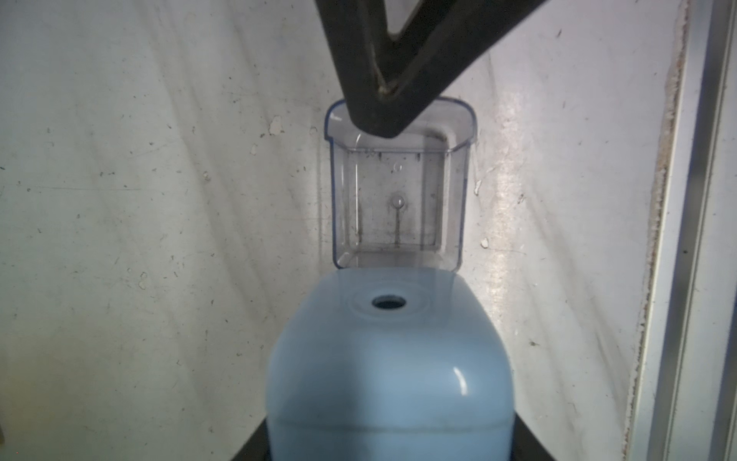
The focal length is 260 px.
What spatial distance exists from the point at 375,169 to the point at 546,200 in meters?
0.081

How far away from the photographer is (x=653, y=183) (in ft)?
0.392

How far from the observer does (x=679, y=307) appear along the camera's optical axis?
0.124 m

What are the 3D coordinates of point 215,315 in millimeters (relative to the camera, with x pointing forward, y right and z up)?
(132, -85, -40)

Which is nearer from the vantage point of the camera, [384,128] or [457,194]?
[384,128]

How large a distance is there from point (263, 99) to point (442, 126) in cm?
8.5

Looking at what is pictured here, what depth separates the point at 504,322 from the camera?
127 mm

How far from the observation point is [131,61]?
12.3 cm

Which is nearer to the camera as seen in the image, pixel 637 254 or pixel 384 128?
pixel 384 128

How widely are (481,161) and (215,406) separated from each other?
0.587 ft

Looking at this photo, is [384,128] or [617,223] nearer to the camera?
[384,128]

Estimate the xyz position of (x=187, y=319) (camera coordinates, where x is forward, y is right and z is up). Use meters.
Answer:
(0.133, -0.100, -0.042)

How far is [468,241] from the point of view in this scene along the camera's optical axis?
124 mm

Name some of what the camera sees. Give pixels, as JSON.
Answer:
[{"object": "light blue pencil sharpener", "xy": [390, 359]}]

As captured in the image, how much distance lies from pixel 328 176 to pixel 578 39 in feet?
0.412

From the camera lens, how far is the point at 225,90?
122 mm

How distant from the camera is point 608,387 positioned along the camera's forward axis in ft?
0.422

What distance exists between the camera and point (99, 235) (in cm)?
13.1
